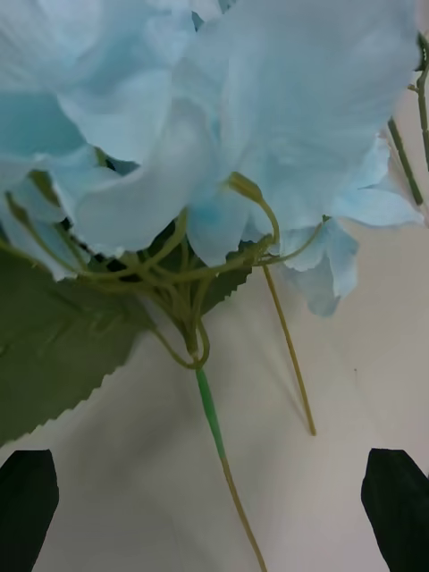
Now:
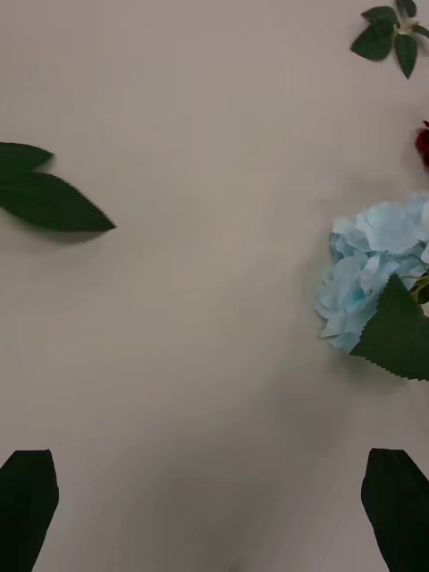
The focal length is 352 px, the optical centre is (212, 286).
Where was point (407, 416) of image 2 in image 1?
[232, 349]
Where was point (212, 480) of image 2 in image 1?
out of view
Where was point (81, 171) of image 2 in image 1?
out of view
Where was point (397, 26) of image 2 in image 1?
out of view
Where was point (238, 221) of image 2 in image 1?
out of view
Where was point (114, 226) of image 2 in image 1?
out of view
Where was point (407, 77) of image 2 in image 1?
out of view
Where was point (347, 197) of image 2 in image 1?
out of view
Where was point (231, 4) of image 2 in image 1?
out of view
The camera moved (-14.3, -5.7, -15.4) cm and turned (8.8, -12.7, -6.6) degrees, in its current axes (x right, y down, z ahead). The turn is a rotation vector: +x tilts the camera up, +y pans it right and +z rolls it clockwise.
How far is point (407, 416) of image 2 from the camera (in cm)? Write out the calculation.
Same point in image 1: (232, 349)
Lens distortion: small
Corrected for the turn = (232, 349) rotated by (-8.8, 12.7, 6.6) degrees = (304, 417)
Disparity in x = 304 - 407 = -103 px
Pixels from centre = 304 - 212 = 92 px
Depth = (focal length × move right - pixels from centre × move ahead) / disparity = (352 × (-14.3) - 92 × (-15.4)) / (-103) = (-5033.6 - (-1416.8)) / (-103) = -3616.8 / (-103) = 35.1 cm
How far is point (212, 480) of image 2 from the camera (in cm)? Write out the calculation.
Same point in image 1: out of view, so can't triangulate
Estimated depth ≈ 25.7 cm
